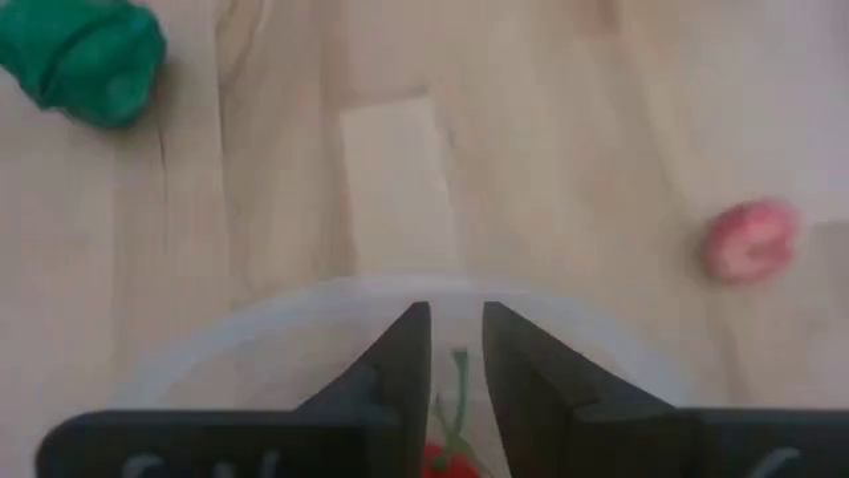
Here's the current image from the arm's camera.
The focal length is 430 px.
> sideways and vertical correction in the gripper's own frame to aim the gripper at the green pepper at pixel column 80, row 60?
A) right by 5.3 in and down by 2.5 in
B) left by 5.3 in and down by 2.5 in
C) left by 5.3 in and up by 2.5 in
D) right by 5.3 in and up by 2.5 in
C
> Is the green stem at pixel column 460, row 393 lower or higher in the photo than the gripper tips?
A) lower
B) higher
A
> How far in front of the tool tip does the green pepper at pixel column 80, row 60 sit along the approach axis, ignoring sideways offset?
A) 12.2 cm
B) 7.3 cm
B
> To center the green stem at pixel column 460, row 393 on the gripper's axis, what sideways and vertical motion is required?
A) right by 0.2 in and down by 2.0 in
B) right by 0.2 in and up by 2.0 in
A
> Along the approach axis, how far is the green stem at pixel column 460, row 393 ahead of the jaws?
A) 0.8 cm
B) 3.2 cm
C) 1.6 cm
B
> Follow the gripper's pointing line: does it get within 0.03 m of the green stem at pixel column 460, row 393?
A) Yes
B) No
B
